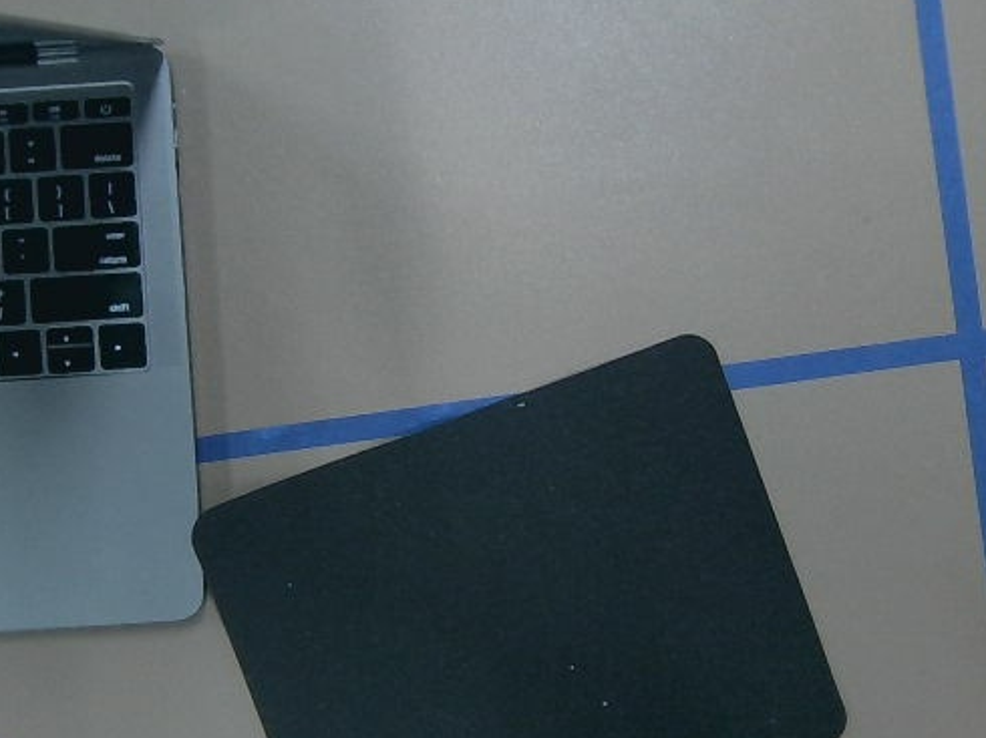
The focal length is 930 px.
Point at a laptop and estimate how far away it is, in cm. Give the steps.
Pixel: (17, 469)
Endpoints: (17, 23), (17, 630)
Size in pixels = 630 - 23 = 607 px
True size ~ 21.8 cm
Distance from the camera = focal length * true size / size in pixels = 930 * 21.8 / 607 = 33.4 cm
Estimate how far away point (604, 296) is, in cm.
34.9
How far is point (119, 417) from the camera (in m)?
0.341
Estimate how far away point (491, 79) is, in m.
0.348
